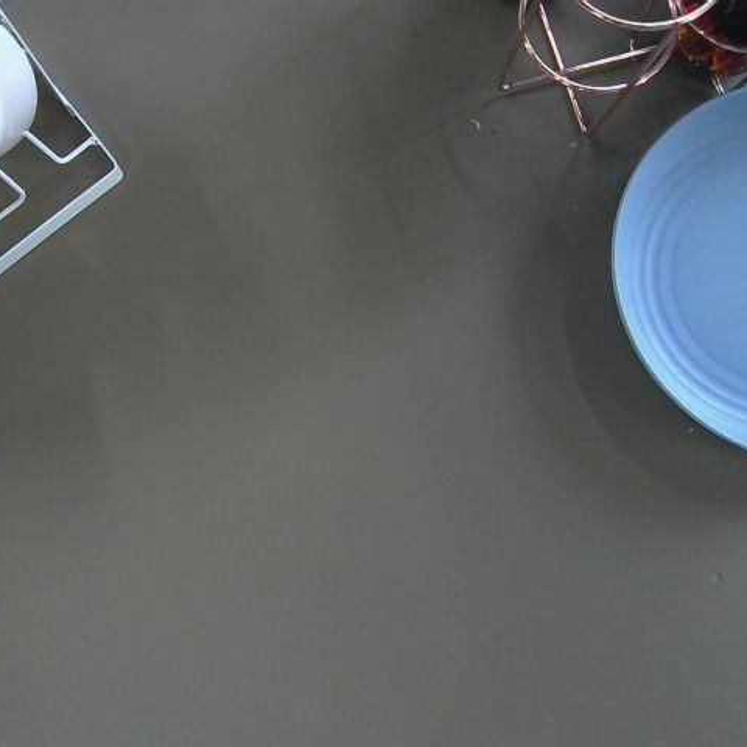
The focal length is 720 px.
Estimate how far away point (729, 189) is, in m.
0.439
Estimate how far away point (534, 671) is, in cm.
41.3
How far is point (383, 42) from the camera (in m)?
0.467
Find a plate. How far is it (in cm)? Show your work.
Pixel: (716, 296)
Edges: (694, 109), (694, 419)
Size in the image = 419 - 109 = 310 px
Actual size ~ 18.1 cm
Distance = focal length * actual size / size in the image = 720 * 18.1 / 310 = 42.0 cm
